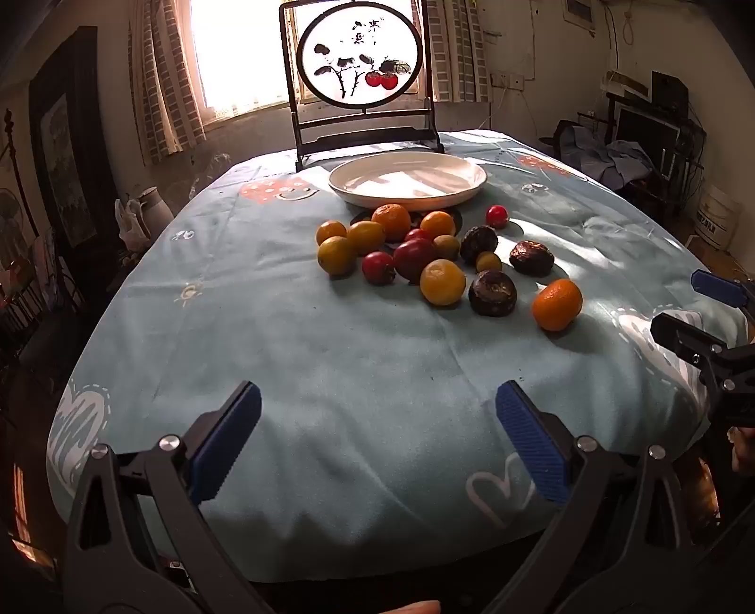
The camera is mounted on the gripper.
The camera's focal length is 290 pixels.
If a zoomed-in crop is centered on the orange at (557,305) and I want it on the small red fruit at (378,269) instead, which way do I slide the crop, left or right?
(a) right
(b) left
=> b
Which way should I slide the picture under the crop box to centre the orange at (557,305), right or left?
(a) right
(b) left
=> b
